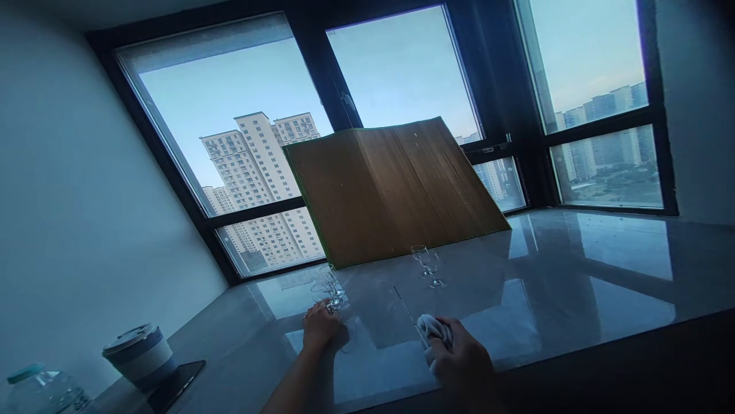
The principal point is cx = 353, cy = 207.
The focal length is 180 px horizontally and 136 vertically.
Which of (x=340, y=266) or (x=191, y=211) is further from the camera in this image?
(x=191, y=211)

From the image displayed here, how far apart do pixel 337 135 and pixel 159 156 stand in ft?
2.799

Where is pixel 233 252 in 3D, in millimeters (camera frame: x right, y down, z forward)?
(-697, 345, 1036)

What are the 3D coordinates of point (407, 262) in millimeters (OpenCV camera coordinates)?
(218, 288, 707)

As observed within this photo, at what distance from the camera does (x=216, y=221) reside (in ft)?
3.105

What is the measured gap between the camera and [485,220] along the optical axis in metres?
0.828

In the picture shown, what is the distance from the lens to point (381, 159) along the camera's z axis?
0.863 meters

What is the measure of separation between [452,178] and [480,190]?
155 mm

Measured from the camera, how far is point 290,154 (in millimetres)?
880

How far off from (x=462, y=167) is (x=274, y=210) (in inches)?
40.06

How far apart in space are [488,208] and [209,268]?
1464 mm

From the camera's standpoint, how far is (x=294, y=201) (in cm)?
94.7

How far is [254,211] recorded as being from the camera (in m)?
0.964

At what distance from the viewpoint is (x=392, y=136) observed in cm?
89.2

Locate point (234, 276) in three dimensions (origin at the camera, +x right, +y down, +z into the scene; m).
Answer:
(-0.659, 0.510, 0.993)

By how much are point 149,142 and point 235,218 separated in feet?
1.903

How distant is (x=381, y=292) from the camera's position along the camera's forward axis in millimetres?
577

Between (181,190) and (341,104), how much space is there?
0.960 meters

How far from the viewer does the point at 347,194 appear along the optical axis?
0.822 metres
